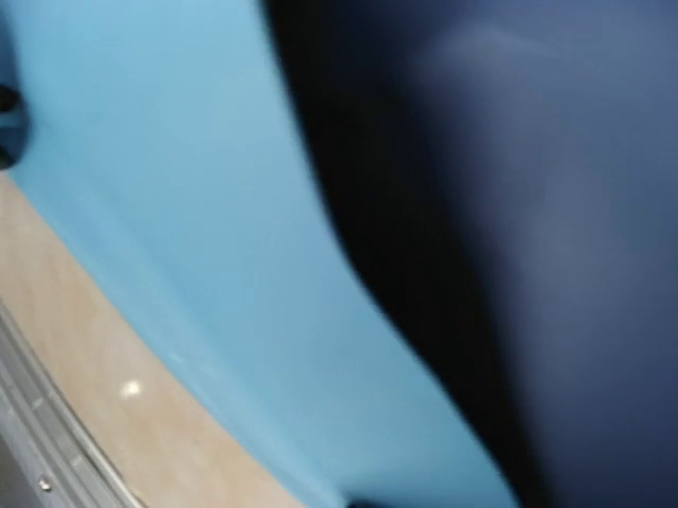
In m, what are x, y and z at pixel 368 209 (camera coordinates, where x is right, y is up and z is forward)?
(0.005, 0.006, 0.075)

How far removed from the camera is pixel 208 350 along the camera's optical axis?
112 mm

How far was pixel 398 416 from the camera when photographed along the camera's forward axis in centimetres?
8.1

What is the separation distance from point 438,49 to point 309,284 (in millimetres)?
41

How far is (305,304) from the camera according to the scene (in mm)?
87

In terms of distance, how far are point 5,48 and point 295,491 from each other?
160 millimetres

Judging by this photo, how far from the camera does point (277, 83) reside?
3.10 inches

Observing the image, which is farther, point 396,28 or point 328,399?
point 328,399

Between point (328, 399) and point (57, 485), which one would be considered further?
point (57, 485)

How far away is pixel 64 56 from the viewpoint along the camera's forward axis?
12.5cm

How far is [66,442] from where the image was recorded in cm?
21.4

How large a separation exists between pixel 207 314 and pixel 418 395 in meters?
0.050

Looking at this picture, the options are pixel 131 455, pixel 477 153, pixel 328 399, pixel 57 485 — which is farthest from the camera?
pixel 57 485

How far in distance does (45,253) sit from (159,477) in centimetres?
8.4

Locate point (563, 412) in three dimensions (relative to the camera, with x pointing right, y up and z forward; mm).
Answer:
(28, -20, 62)

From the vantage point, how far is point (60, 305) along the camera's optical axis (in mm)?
173

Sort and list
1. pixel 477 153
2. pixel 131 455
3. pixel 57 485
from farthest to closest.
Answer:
pixel 57 485
pixel 131 455
pixel 477 153

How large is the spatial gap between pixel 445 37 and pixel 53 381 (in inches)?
8.15

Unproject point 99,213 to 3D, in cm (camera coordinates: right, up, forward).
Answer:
(-6.0, 1.1, 13.1)

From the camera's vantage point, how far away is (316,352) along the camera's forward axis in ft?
0.292

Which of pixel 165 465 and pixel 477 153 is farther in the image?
pixel 165 465

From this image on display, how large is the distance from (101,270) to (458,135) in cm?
11.0

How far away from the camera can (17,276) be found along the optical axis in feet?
0.664
